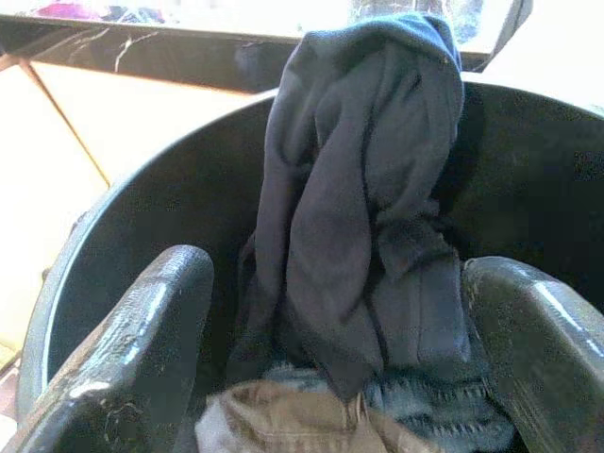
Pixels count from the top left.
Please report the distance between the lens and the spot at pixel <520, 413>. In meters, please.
about 0.077 m
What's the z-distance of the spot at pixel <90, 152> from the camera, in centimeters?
about 96.5 cm
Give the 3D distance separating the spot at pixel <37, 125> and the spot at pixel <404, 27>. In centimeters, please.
about 100.9 cm
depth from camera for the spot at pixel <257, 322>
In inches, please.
about 9.7 in
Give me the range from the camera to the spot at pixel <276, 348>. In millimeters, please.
about 253 mm
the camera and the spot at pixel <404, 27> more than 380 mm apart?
nope
